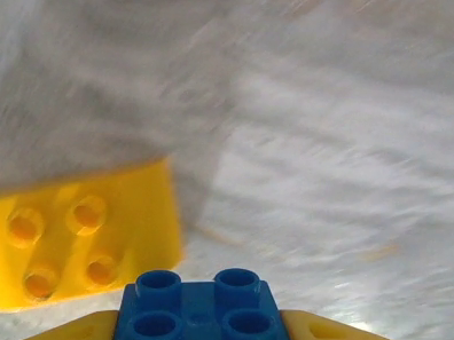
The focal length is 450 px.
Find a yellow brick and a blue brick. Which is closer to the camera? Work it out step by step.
Yellow brick: pixel (68, 234), depth ≈ 11.5 cm
Blue brick: pixel (200, 313), depth ≈ 8.3 cm
Depths: 8.3 < 11.5
Answer: blue brick
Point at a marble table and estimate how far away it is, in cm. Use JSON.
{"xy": [372, 124], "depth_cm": 14.5}
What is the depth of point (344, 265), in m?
0.152
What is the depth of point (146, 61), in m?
0.133
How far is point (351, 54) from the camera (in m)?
0.141
